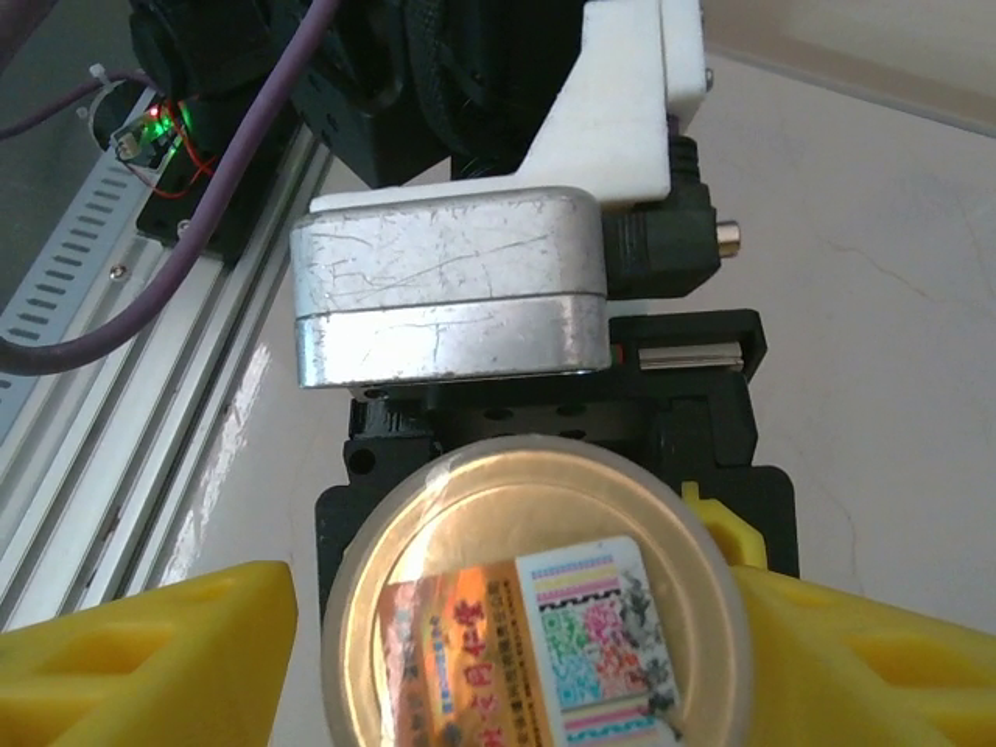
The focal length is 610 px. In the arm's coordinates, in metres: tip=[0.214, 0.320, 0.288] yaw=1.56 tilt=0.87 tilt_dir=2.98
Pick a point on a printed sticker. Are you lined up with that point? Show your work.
Printed sticker: pixel (599, 631)
Spot straight below the gripper: (503, 592)
Offset right in the picture: about 0.007 m
Offset up in the picture: about -0.005 m
Picture right, in the arm's axes = (cos(yaw), sin(yaw)) = (cos(1.56), sin(1.56)) = (0.011, 1.000)
Picture up, in the arm's axes = (-sin(yaw), cos(yaw)) = (-1.000, 0.011)
Move = offset right * picture right + offset up * picture up = 0.007 * (0.011, 1.000) + (-0.005) * (-1.000, 0.011) = (0.005, 0.007) m
New position = tip + move = (0.214, 0.320) + (0.005, 0.007) = (0.219, 0.327) m
Distance to move = sqrt(0.005^2 + 0.007^2) = 0.009 m
Lined up (within 0.02 m)? 0.009 < 0.02, so yes
